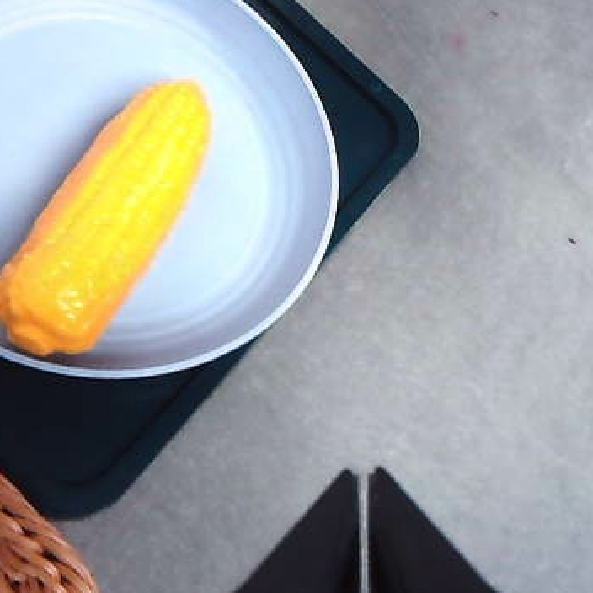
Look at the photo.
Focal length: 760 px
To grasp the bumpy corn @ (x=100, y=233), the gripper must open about 4.6 centimeters.
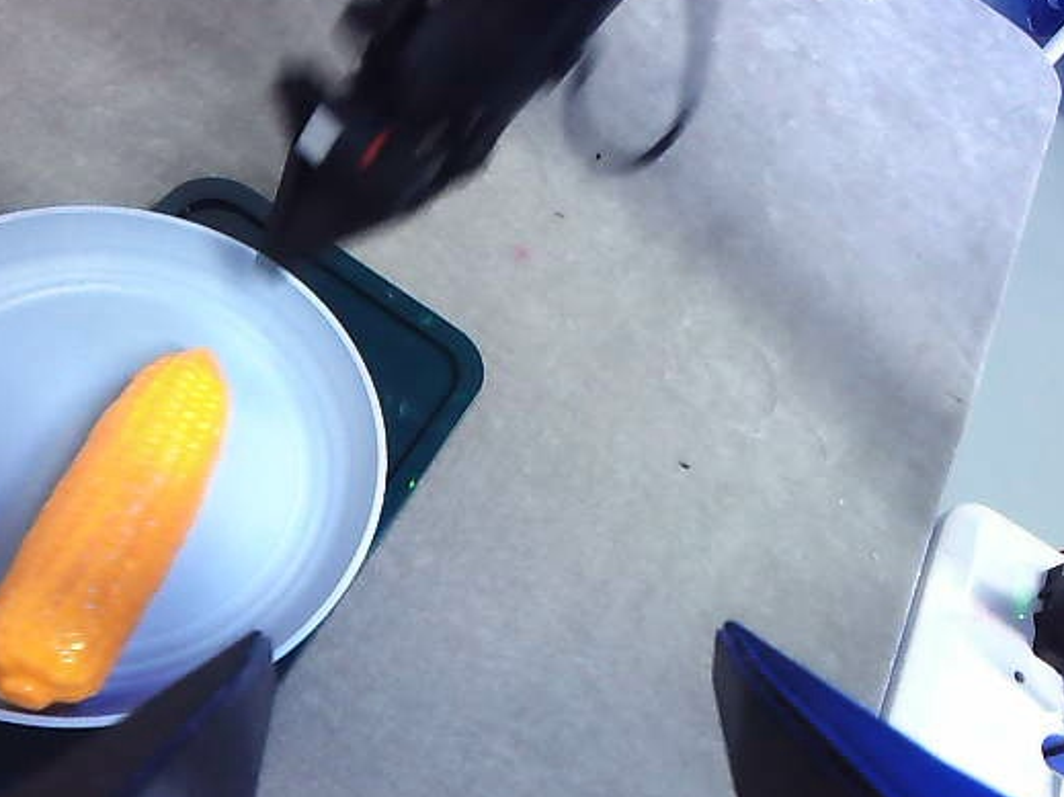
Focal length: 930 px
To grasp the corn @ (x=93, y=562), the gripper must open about 4.6 centimeters.
